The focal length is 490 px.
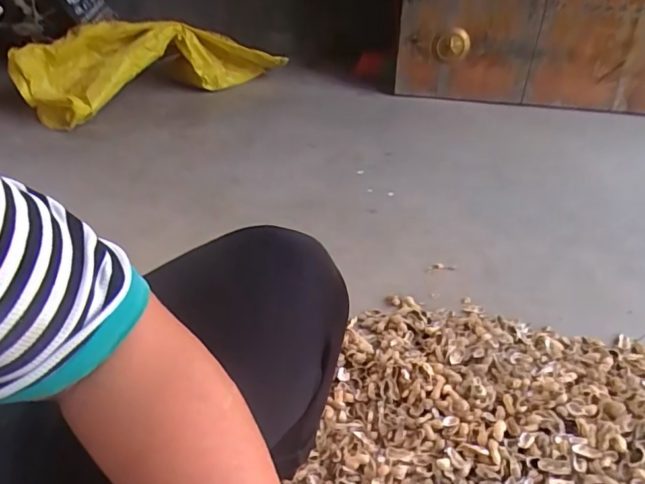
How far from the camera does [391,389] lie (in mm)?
722

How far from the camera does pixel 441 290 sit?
0.924 metres

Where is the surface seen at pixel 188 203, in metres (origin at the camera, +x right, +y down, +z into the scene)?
(-0.342, -0.098, 1.244)

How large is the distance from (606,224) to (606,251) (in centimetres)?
10.7

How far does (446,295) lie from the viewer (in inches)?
35.86

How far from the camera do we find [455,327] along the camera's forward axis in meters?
0.835

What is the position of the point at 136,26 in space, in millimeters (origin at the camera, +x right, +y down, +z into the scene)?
(-591, -689, 1550)

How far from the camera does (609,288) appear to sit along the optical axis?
90.6 cm

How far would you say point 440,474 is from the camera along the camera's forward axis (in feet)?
2.027

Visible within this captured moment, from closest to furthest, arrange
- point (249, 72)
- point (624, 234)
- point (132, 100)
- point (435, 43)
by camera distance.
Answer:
point (624, 234), point (435, 43), point (132, 100), point (249, 72)

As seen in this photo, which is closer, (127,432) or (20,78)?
(127,432)

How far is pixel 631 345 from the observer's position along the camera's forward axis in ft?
2.594

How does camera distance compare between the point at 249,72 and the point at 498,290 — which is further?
the point at 249,72

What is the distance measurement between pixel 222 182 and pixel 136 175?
0.829 ft

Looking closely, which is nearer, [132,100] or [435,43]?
[435,43]

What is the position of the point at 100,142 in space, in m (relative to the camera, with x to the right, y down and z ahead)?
(-0.660, -0.296, 1.447)

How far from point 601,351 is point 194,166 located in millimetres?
1073

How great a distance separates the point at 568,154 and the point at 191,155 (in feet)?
3.575

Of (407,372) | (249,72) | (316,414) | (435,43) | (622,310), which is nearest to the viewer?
(316,414)

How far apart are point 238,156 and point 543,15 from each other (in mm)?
941

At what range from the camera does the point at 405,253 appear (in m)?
1.035

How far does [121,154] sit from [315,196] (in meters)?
0.609

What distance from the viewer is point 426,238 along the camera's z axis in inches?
42.40
